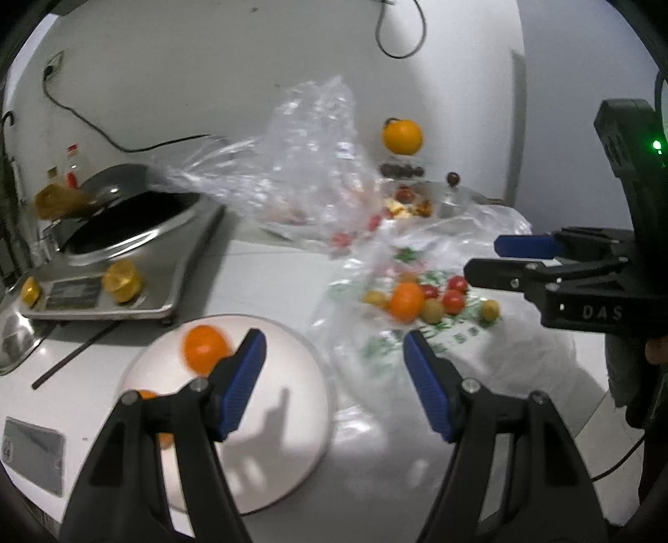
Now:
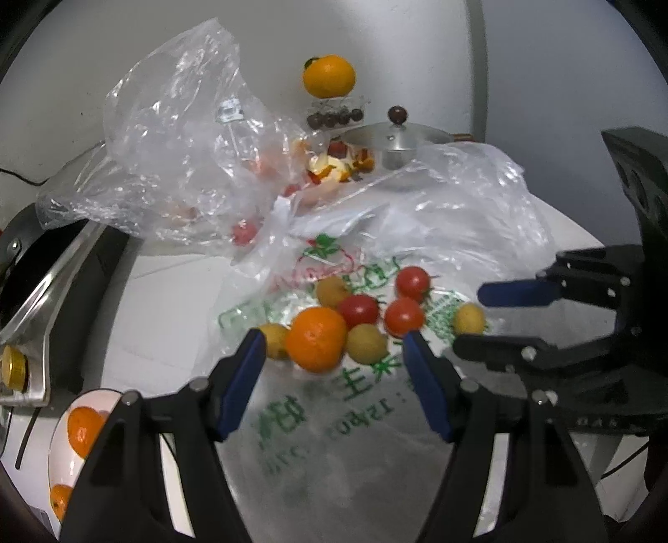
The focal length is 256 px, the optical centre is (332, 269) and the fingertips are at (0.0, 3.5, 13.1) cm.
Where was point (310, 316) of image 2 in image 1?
[406, 286]
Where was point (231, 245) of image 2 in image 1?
[333, 246]
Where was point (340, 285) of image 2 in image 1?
[415, 279]
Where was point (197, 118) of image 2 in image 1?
[321, 149]
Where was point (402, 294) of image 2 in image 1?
[452, 289]
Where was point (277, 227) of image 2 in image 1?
[381, 237]
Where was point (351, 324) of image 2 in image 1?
[426, 297]
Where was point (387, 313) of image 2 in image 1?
[444, 297]
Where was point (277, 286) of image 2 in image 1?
[375, 274]
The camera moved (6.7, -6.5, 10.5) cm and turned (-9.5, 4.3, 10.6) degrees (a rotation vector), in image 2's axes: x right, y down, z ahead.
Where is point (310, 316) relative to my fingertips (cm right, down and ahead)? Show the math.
Match in image 1: (406, 286)
Lens distortion: small
With the camera's turn undone = (406, 286) rotated by (9.5, -4.3, -10.6) degrees = (384, 232)
Disparity in y = 232 - 316 = -84 px
Pixels from centre = 232 - 269 = -37 px
Depth = (focal length × move down - pixels from centre × move ahead) / disparity = (256 × (-6.5) - (-37) × 10.5) / (-84) = (-1664 - (-388.5)) / (-84) = -1275.5 / (-84) = 15.2 cm
Right of the camera = (x - centre x) × depth / focal length = (310 - 332) × 15.2 / 256 = -1.3 cm
Down from the camera = (y - centre y) × depth / focal length = (316 - 269) × 15.2 / 256 = 2.8 cm
From the fingertips = (right, down, depth) - fingertips = (-1.3, 2.8, 15.2) - (0.0, 3.5, 13.1) = (-1.3, -0.7, 2.1) cm
Between the fingers? no
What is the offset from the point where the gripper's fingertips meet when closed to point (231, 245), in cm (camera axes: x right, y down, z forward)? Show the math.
Match in image 1: (333, 246)
Lens distortion: too large to triangulate
Depth by eye ≈ 26.4 cm
Right of the camera ≈ -10.9 cm
Down from the camera ≈ -2.7 cm
From the fingertips = (right, down, depth) - fingertips = (-10.9, -2.7, 26.4) - (0.0, 3.5, 13.1) = (-10.9, -6.2, 13.3) cm
Between the fingers? no
